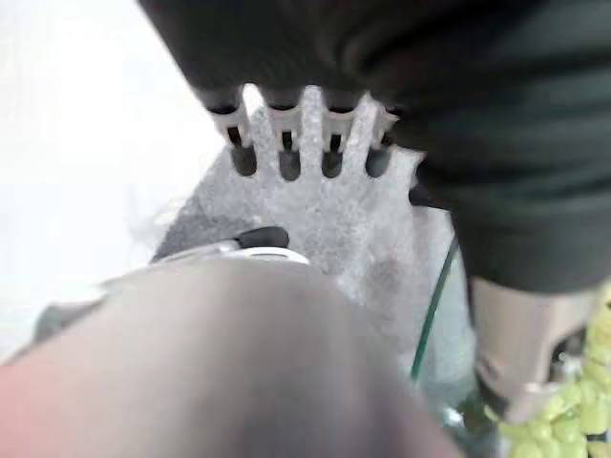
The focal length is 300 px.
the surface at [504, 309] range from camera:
7 cm
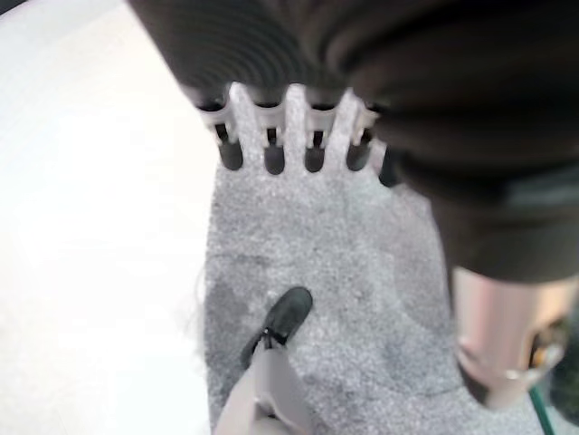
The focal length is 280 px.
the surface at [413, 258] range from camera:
67 cm
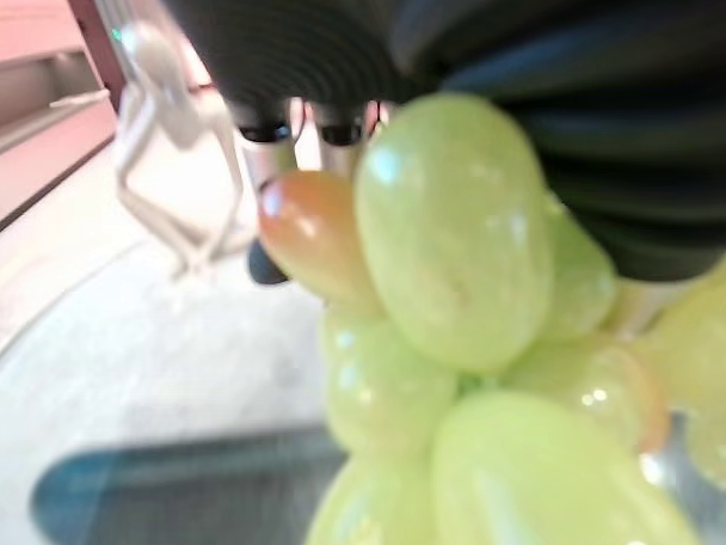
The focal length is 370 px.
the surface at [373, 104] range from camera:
9 cm
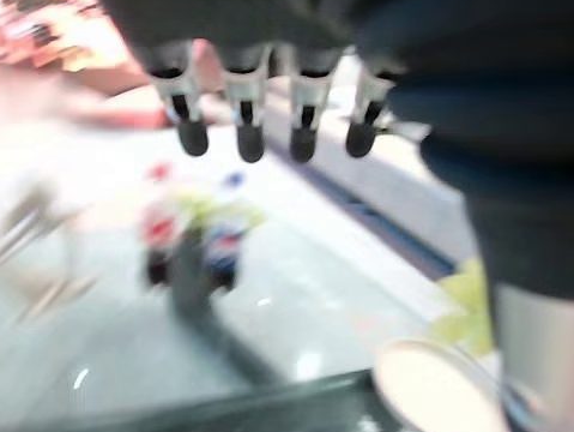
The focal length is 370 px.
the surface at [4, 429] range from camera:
35 cm
